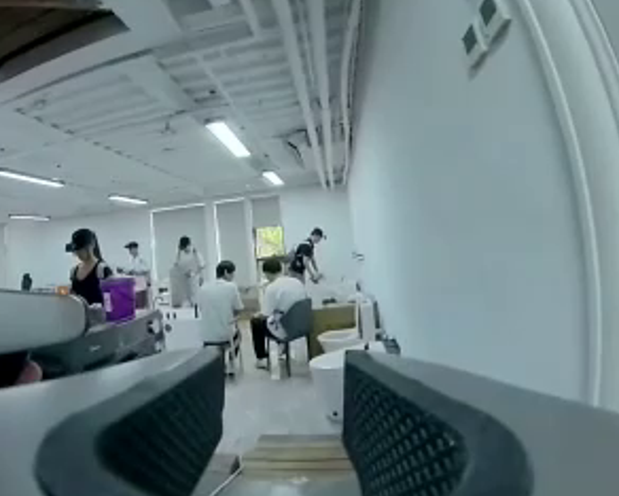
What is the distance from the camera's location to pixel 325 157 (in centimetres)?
357.4

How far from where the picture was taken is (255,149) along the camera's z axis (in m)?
3.38

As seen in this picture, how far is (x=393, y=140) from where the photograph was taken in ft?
5.49

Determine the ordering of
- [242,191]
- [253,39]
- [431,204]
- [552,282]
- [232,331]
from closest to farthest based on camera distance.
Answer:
1. [552,282]
2. [431,204]
3. [253,39]
4. [232,331]
5. [242,191]

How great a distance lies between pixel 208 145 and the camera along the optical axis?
3114mm

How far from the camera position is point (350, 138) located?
3325mm

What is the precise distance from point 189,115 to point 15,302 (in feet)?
9.58

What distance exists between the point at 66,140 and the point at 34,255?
200.4 cm

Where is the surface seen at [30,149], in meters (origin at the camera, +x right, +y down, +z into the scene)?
(-2.883, -0.929, 2.525)

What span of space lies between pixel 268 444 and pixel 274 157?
2.81 metres

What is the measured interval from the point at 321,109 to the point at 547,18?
2.43 meters

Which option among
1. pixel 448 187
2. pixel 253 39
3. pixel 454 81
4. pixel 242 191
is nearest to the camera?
pixel 454 81

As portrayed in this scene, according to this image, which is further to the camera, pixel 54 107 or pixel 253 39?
pixel 54 107

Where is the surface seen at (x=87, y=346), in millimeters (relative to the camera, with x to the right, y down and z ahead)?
(-726, 350, 927)

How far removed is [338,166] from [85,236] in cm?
282.5

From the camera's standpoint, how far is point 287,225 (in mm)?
4023

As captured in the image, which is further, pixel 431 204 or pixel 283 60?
pixel 283 60

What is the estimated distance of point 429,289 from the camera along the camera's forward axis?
1.42 metres

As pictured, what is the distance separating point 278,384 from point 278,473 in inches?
61.20

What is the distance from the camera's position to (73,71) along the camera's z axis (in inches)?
60.86

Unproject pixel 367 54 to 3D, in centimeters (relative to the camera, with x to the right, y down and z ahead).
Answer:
(40.1, -125.9, 185.2)

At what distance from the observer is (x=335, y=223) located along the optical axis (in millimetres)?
4067

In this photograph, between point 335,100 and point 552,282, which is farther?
point 335,100
